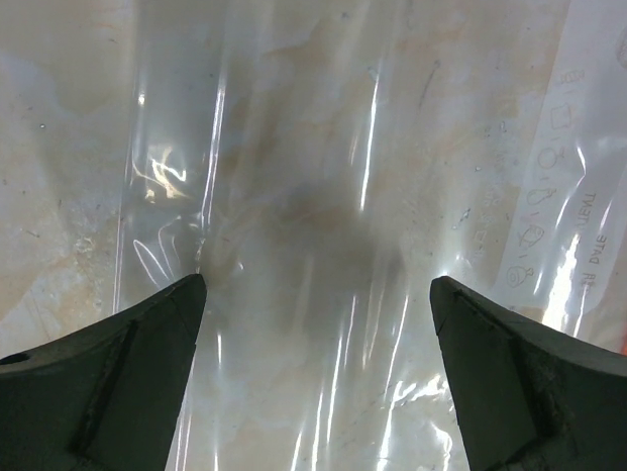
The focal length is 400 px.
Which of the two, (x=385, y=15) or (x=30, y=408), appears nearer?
(x=30, y=408)

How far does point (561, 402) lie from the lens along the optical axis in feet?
0.229

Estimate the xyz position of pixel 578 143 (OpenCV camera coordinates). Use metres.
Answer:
(0.112, -0.039, 0.165)

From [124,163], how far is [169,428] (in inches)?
3.51

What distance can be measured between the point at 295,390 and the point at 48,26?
0.161m

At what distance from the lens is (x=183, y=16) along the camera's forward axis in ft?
0.434

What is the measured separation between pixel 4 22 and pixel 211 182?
0.262 feet

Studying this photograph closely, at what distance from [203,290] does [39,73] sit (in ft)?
0.300

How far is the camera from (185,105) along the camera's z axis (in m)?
0.138

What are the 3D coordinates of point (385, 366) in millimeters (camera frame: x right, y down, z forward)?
(32, 58, 174)

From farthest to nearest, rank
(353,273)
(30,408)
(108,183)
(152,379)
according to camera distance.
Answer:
(353,273), (108,183), (152,379), (30,408)

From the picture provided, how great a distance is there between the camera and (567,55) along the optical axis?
6.16 inches

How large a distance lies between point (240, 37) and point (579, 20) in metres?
0.133

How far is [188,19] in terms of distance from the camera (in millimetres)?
133

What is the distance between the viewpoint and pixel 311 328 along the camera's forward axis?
164mm

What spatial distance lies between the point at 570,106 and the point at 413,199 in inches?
3.03

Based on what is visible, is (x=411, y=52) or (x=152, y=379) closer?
(x=152, y=379)

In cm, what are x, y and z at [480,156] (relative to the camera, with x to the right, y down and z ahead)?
(6.8, -3.2, 16.0)

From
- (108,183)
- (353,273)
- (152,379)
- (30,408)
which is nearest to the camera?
(30,408)

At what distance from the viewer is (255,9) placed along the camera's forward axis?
135 millimetres

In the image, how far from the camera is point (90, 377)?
0.253 feet

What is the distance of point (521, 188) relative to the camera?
166 millimetres

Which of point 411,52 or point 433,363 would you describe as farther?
point 433,363
